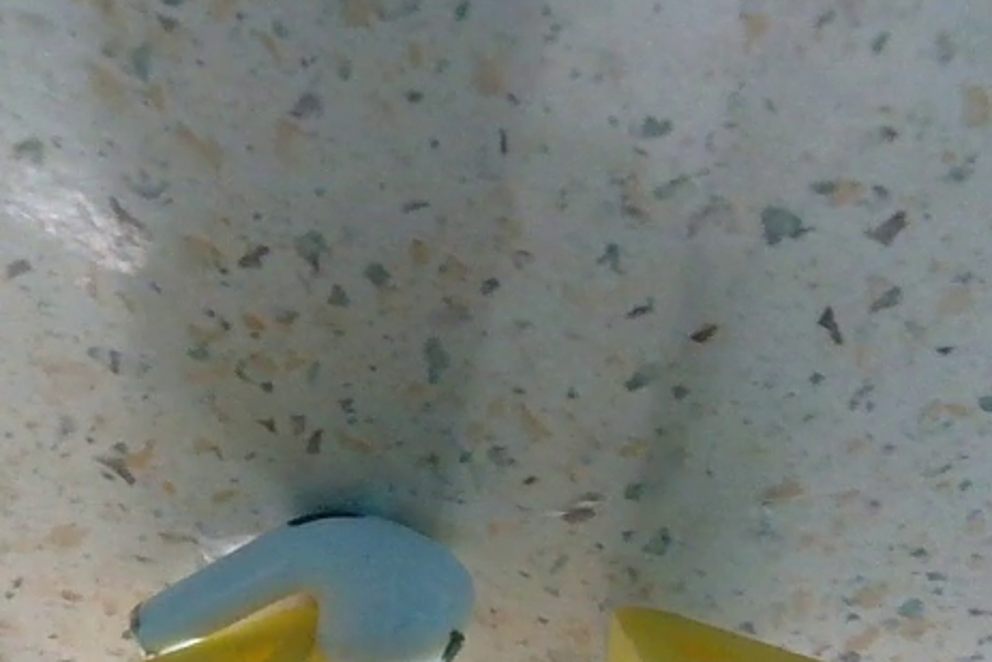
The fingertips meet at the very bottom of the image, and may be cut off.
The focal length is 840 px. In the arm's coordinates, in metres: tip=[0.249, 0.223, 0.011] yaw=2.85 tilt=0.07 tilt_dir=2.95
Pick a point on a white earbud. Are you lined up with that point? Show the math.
White earbud: pixel (393, 592)
Spot straight below the gripper: (471, 640)
Gap right in the picture ≈ -0.007 m
Gap up in the picture ≈ 0.014 m
Picture right, in the arm's axes = (cos(yaw), sin(yaw)) = (cos(2.85), sin(2.85)) = (-0.958, 0.287)
Picture up, in the arm's axes = (-sin(yaw), cos(yaw)) = (-0.287, -0.958)
Move = gap right × picture right + gap up × picture up = -0.007 × (-0.958, 0.287) + 0.014 × (-0.287, -0.958) = (0.003, -0.015) m
Goal = tip + move = (0.249, 0.223) + (0.003, -0.015) = (0.252, 0.208) m
Length of the move = √(0.003² + (-0.015)²) = 0.015 m
Lined up (within 0.02 m)? 0.015 < 0.02, so yes
